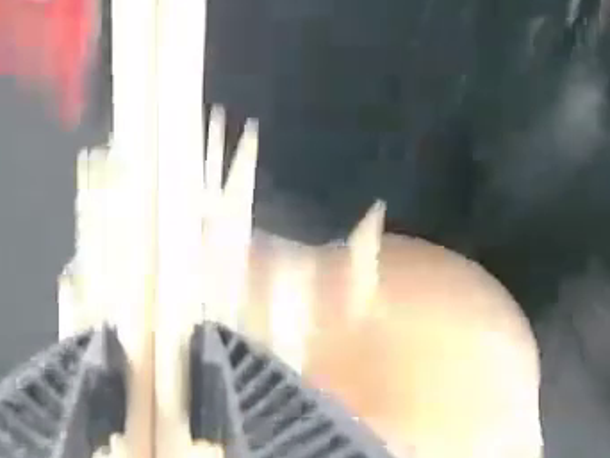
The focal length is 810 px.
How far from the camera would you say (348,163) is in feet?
2.347

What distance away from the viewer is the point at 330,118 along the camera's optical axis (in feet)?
2.279

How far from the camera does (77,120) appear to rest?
553mm

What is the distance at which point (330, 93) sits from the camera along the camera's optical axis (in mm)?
683

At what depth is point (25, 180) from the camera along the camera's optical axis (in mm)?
499

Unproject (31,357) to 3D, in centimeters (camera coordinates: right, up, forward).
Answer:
(-14.2, -6.7, 40.9)

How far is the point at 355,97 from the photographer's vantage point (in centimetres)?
68.3

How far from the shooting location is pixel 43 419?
100 mm

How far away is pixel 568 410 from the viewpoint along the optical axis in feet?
1.522

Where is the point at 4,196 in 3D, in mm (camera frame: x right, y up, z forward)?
(-186, 20, 484)

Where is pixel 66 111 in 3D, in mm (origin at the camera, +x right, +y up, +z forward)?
(-168, 83, 556)

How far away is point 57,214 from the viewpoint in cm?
48.5
